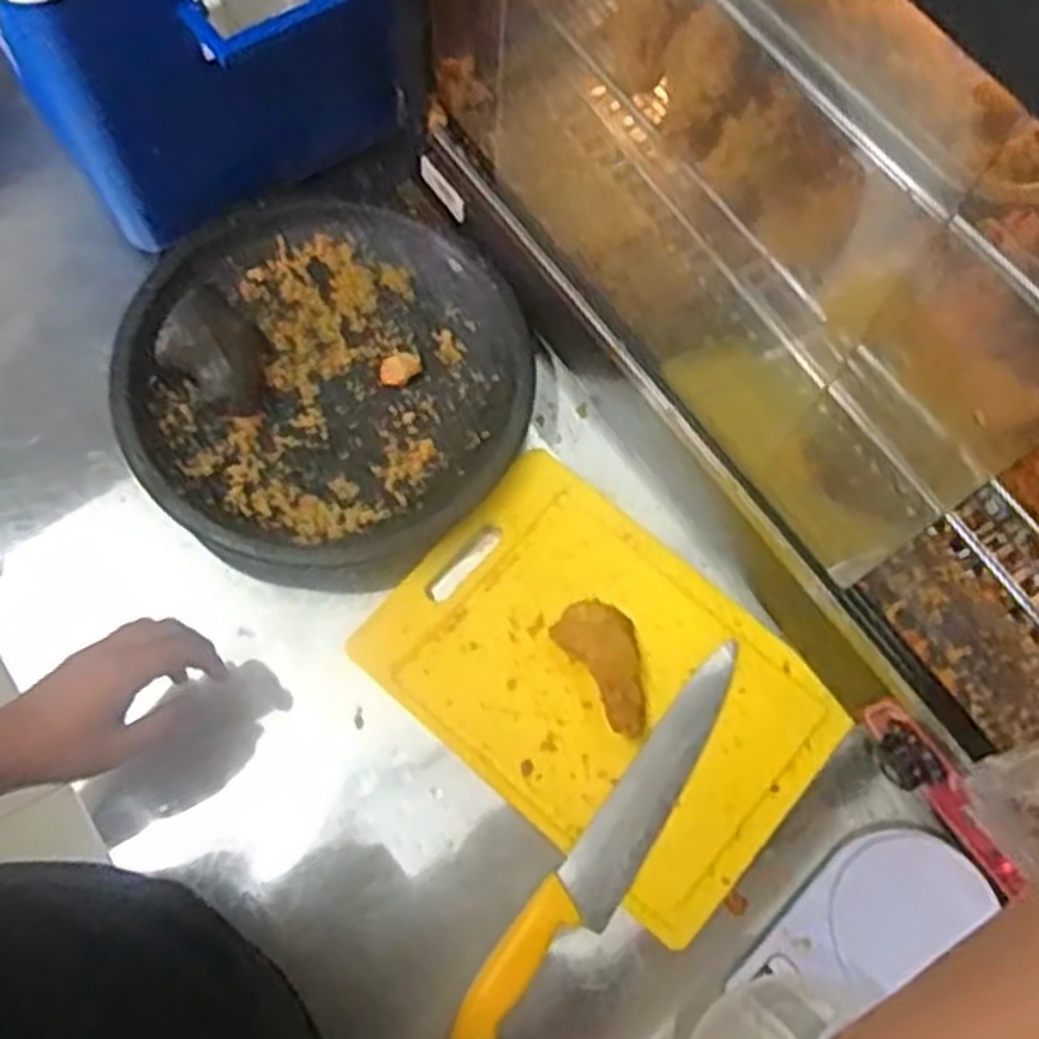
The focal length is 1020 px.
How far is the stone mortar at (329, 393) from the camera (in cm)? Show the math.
Endpoints: (109, 393), (536, 393)
True size ≈ 35.9 cm
Size in pixels = 536 - 109 = 427 px
Depth = focal length × true size / size in pixels = 1020 × 35.9 / 427 = 85.8 cm
